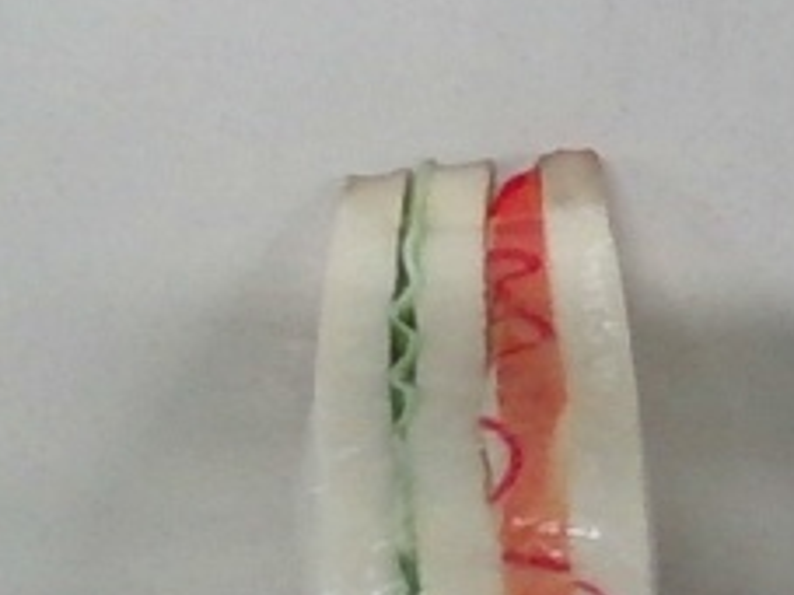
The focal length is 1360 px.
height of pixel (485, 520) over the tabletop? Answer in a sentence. It's 2.3 inches up.
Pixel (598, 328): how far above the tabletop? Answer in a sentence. Its height is 1.7 inches.
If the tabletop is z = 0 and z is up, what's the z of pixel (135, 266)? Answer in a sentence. Its height is 0.0 inches.
